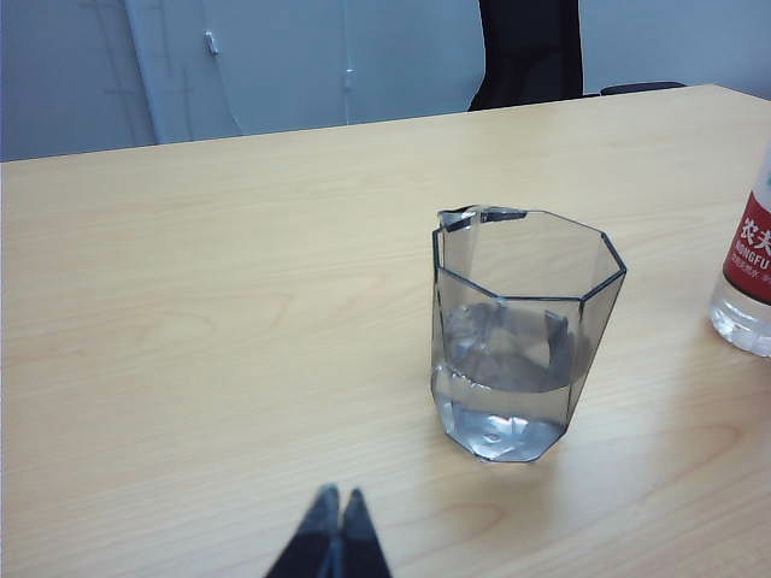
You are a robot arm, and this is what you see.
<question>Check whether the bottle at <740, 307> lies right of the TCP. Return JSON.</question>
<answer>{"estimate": true}</answer>
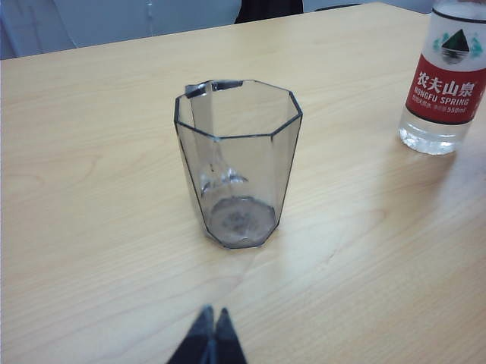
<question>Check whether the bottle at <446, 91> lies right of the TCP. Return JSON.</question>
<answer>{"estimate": true}</answer>
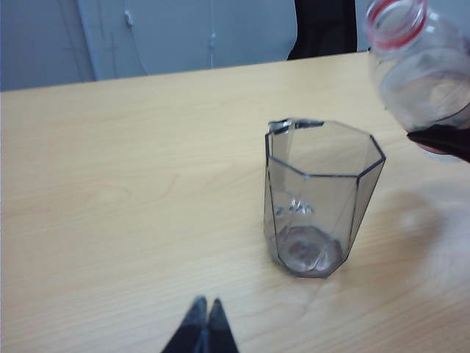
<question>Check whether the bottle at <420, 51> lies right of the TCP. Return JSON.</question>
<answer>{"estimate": true}</answer>
